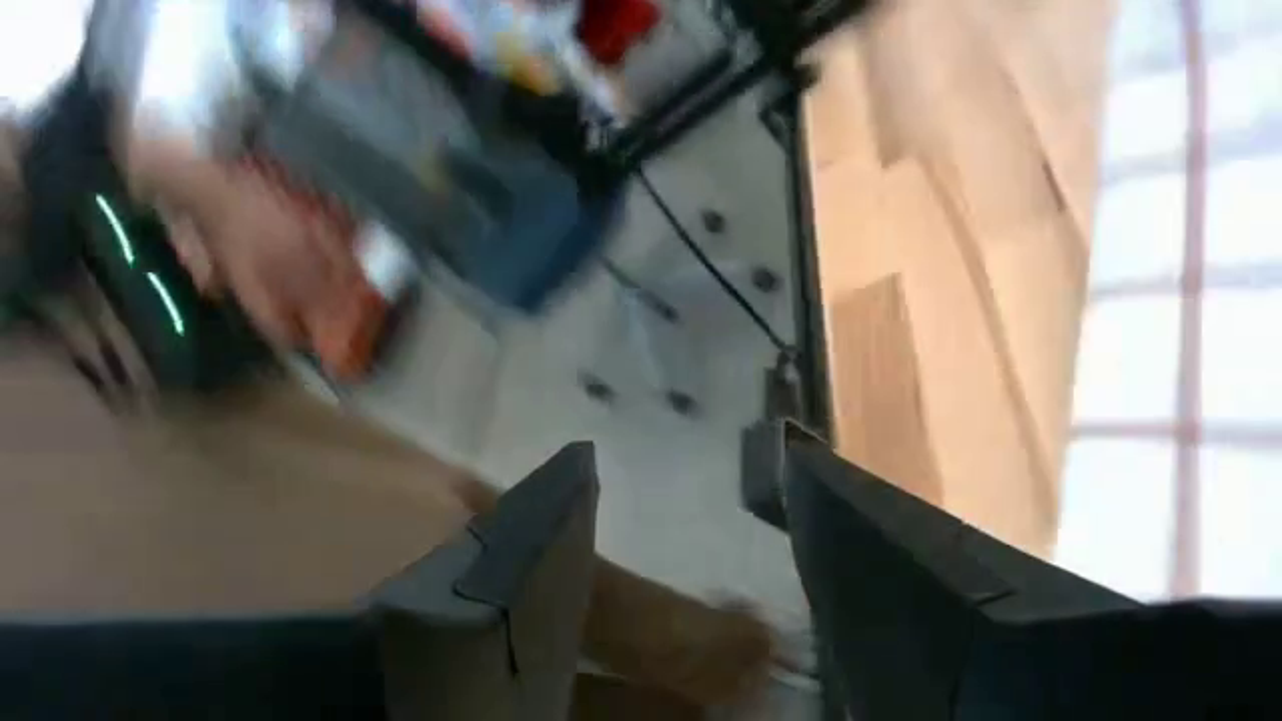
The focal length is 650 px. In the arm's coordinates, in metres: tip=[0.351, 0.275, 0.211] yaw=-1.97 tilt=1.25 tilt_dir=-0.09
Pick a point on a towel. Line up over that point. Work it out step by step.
Towel: at (1202, 401)
Spot straight below the gripper: below the image
Gap right in the image: about 0.090 m
Gap up in the image: about 0.100 m
Image right, in the arm's axes = (cos(yaw), sin(yaw)) = (cos(-1.97), sin(-1.97)) = (-0.389, -0.921)
Image up, in the arm's axes = (-sin(yaw), cos(yaw)) = (0.921, -0.389)
Move = gap right * image right + gap up * image up = 0.090 * (-0.389, -0.921) + 0.100 * (0.921, -0.389) = (0.057, -0.122) m
New position = tip + move = (0.351, 0.275) + (0.057, -0.122) = (0.408, 0.153) m
Length of the move = sqrt(0.057^2 + (-0.122)^2) = 0.135 m
Lined up before moving (within 0.02 m)? 0.135 >= 0.02, so no
